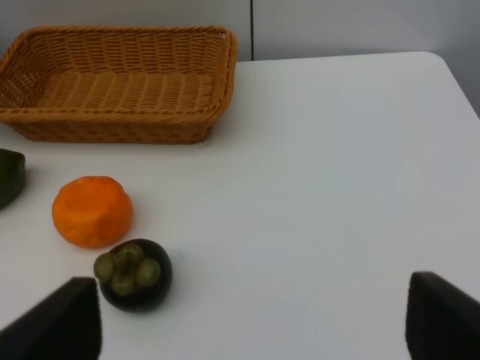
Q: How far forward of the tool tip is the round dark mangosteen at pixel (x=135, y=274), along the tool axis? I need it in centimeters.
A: Approximately 22.0 centimeters.
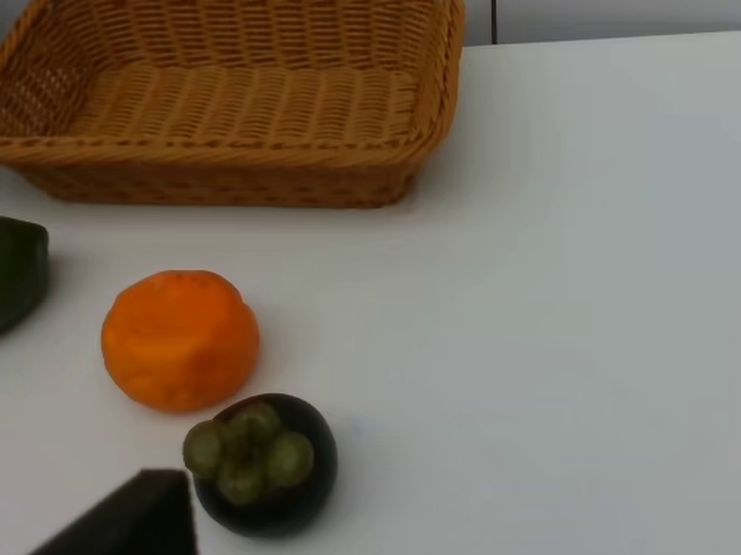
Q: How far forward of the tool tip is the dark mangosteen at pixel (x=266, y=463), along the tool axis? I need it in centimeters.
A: Approximately 22.0 centimeters.
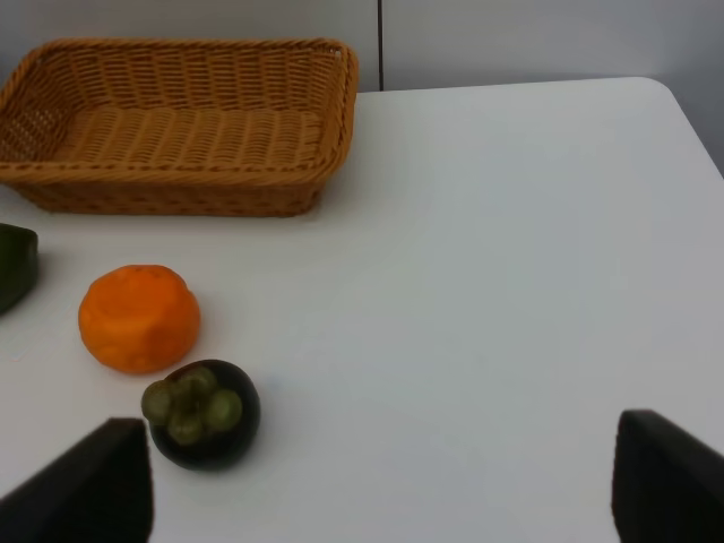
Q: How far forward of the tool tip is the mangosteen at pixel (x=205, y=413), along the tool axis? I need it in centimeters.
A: Approximately 22.0 centimeters.
